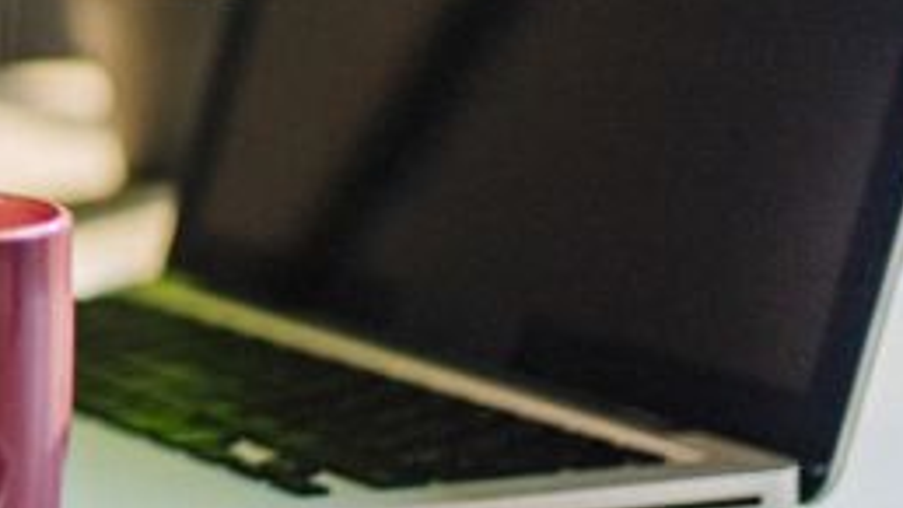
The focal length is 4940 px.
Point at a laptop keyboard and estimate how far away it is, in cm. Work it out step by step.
Location: (295, 408)
Opposite edges: (78, 359), (652, 457)
Span in pixels = √((652 − 78)² + (457 − 359)²) = 582 px
Actual span ≈ 13.9 cm
Depth = focal length × actual span / span in pixels = 4940 × 13.9 / 582 = 118.0 cm
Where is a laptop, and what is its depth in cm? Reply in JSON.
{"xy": [561, 103], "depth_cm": 124.8}
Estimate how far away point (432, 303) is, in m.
1.272
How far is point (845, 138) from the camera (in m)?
1.153
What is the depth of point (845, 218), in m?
1.147
